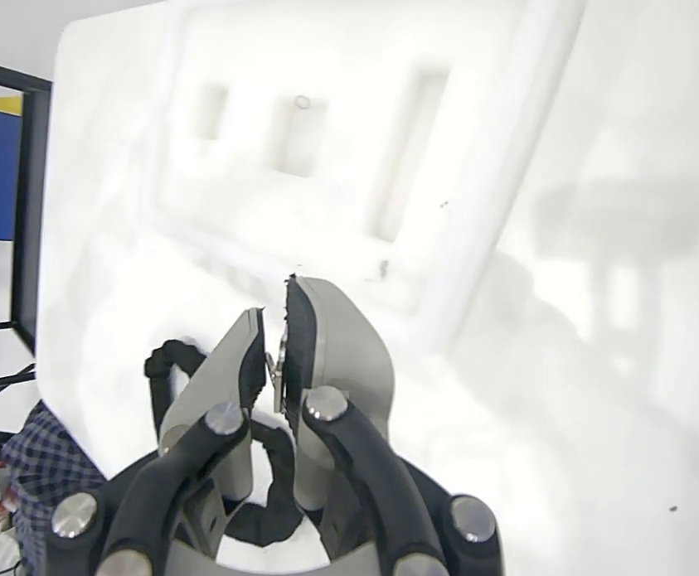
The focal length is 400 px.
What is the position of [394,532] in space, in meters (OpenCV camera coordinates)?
(0.007, 0.040, 0.063)

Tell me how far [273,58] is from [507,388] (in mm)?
274

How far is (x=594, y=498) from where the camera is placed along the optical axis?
0.730 feet

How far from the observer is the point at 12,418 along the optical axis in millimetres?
2023

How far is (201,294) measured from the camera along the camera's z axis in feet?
1.24

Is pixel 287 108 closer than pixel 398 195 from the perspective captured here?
No

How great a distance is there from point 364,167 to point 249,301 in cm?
16.2

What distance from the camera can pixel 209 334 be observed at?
1.230ft

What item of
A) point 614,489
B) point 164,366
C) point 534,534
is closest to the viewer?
point 614,489

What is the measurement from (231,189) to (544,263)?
22.6cm

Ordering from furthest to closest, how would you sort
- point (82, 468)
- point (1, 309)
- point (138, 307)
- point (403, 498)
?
point (1, 309)
point (82, 468)
point (138, 307)
point (403, 498)

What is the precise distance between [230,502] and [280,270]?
0.689 ft

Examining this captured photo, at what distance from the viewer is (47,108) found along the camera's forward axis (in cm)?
96.3

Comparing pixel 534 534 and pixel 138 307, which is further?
pixel 138 307

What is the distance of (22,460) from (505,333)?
2.380 ft

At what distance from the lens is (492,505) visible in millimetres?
250

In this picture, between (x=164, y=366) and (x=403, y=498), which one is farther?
(x=164, y=366)

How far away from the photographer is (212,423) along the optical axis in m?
0.08

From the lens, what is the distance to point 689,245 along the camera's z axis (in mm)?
201

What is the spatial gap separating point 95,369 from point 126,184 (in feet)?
0.84

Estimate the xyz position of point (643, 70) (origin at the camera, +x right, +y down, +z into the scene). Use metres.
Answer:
(0.143, -0.106, 0.206)

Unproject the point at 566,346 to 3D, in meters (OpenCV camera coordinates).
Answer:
(0.117, 0.032, 0.229)

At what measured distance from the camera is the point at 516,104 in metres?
0.20
